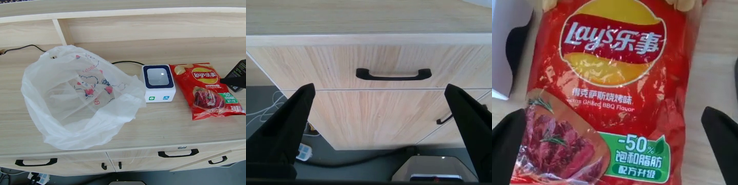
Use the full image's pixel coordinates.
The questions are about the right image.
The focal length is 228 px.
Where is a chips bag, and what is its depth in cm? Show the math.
Pixel: (607, 104)
Edges: (527, 100), (683, 115)
Apparent size = sqrt((683 - 527)**2 + (115 - 100)**2) = 157 px
True size ~ 13.4 cm
Depth = focal length * true size / apparent size = 228 * 13.4 / 157 = 19.5 cm
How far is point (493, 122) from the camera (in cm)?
25.9
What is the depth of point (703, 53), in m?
0.242
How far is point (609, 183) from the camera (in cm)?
18.6
